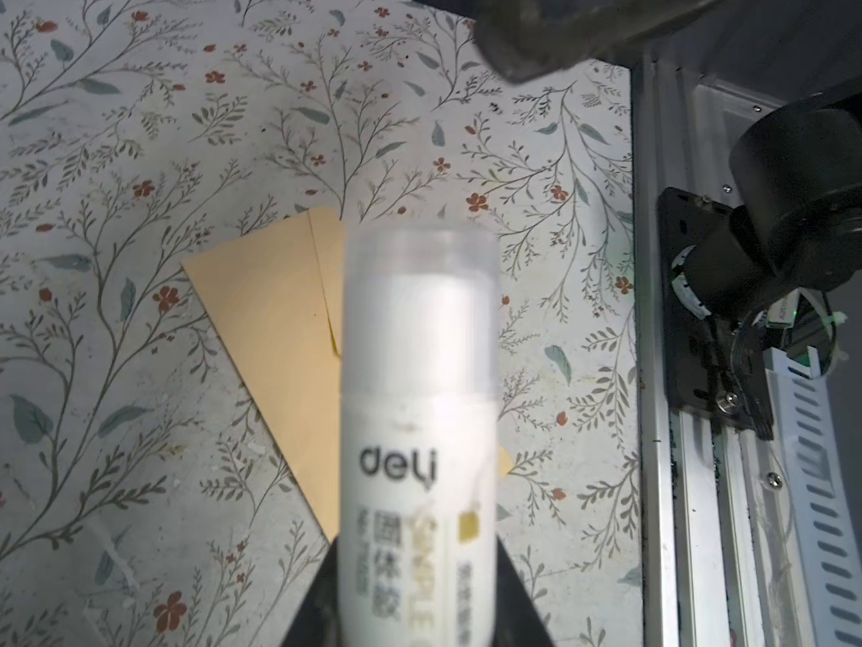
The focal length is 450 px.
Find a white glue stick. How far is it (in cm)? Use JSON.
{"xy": [419, 366], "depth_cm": 6.1}
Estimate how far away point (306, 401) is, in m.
0.264
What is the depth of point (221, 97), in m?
0.381
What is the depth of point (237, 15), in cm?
44.1
